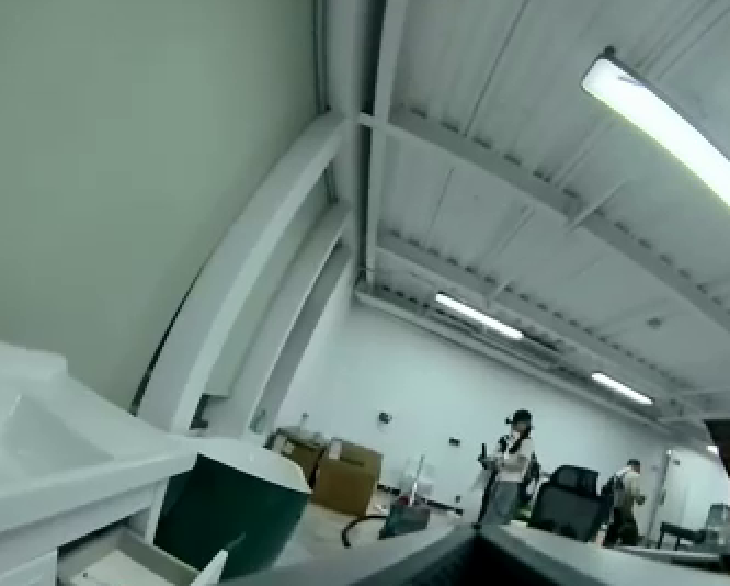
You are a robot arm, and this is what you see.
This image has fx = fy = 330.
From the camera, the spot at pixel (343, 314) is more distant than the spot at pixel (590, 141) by 2.43 m.
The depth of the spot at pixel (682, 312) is 1.95 m.
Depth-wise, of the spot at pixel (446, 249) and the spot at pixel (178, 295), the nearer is the spot at pixel (178, 295).
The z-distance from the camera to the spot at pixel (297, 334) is 3.17 m.
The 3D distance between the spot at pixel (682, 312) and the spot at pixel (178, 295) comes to 3.50 m.
